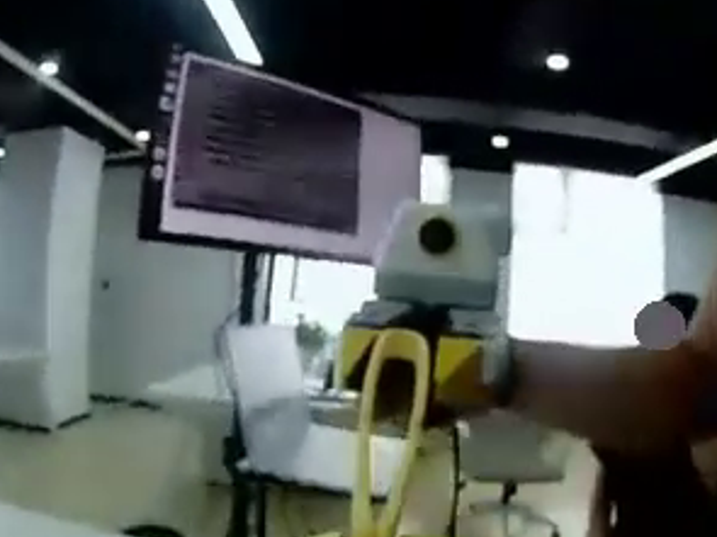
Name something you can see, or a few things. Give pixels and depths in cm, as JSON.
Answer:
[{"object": "wall screen", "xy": [263, 159], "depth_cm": 89.1}]

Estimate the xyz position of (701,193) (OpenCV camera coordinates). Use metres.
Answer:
(3.648, -0.896, 4.588)

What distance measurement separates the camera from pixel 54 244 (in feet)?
12.225

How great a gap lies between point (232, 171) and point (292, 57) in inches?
114.92

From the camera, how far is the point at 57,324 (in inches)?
147.00

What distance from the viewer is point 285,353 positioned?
1110 millimetres

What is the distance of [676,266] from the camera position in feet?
14.730

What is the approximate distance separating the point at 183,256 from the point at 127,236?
2.191ft

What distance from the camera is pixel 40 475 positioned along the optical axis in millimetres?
2676

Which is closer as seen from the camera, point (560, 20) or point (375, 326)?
point (375, 326)

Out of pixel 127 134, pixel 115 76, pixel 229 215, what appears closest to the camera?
pixel 229 215

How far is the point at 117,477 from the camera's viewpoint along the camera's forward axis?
288.3 centimetres

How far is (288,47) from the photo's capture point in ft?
10.853

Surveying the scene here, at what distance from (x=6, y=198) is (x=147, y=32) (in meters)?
2.011

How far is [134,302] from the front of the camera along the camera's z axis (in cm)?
469.4

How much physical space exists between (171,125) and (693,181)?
17.876 ft

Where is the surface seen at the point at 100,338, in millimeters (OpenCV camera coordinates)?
(-2571, 654, 4636)

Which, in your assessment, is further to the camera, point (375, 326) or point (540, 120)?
point (540, 120)
